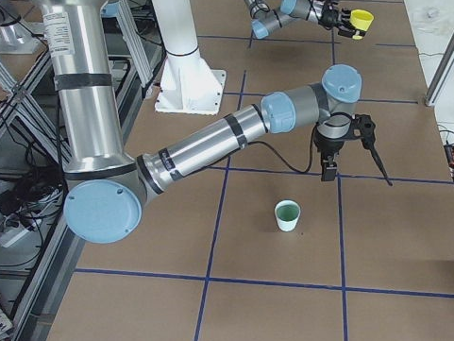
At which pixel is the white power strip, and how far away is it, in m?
(5, 239), 1.867 m
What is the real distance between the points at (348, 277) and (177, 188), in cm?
63.4
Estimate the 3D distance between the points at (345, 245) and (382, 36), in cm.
116.2
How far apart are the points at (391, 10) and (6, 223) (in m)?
2.402
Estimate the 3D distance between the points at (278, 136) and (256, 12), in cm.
50.4
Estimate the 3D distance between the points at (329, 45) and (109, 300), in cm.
143.1
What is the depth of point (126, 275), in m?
1.030
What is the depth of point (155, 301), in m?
0.984
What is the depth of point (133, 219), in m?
0.600
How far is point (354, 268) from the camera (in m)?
1.040
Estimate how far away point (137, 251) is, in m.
1.069
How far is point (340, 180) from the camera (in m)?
1.225
